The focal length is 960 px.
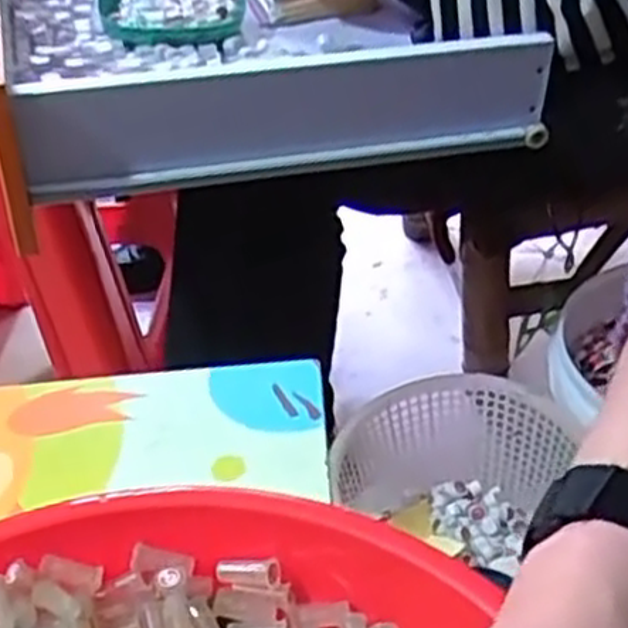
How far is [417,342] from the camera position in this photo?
1.269 metres

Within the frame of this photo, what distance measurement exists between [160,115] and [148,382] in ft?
0.802

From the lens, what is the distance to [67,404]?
476mm

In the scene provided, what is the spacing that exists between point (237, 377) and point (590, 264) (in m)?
0.639

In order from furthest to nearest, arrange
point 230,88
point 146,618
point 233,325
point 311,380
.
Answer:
point 233,325 → point 230,88 → point 311,380 → point 146,618

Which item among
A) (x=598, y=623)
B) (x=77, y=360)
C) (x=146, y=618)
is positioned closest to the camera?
(x=598, y=623)

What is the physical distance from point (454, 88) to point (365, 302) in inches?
23.49

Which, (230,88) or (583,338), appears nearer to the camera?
(230,88)

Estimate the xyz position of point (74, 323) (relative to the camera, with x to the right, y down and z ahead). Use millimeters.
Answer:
(-250, 11, 1001)

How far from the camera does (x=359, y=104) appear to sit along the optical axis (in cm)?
69.6

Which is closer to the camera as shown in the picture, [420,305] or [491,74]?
[491,74]

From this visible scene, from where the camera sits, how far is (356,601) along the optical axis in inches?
14.29

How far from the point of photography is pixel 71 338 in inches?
39.95

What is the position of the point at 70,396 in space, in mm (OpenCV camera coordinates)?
(-122, 41, 481)

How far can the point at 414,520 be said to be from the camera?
0.934 meters

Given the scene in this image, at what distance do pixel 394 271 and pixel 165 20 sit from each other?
575 millimetres

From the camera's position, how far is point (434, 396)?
3.010 ft

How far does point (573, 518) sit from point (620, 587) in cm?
2.7

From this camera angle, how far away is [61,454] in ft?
1.523

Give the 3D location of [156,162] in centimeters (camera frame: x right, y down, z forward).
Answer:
(-11.1, -10.6, 68.3)

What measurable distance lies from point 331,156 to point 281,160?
0.039 metres

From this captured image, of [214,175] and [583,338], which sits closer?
[214,175]

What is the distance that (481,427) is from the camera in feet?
3.066
